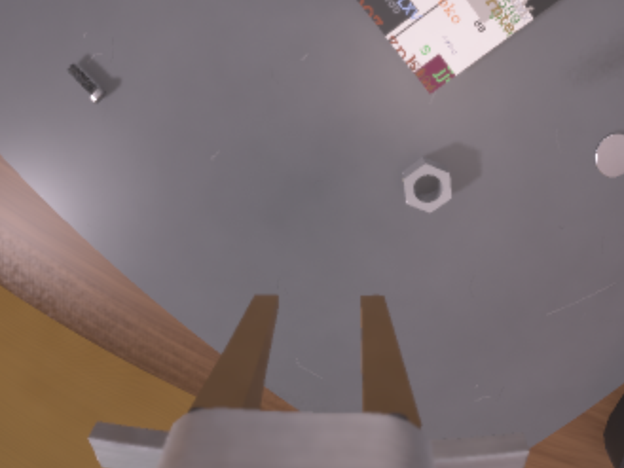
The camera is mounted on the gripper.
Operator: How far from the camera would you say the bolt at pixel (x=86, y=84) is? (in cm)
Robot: 20.5
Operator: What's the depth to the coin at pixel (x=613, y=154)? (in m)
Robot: 0.196
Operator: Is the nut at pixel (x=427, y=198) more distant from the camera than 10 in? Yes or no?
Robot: No.
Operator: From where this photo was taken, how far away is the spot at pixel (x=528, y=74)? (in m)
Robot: 0.188
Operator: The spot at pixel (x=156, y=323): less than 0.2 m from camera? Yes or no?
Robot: No.
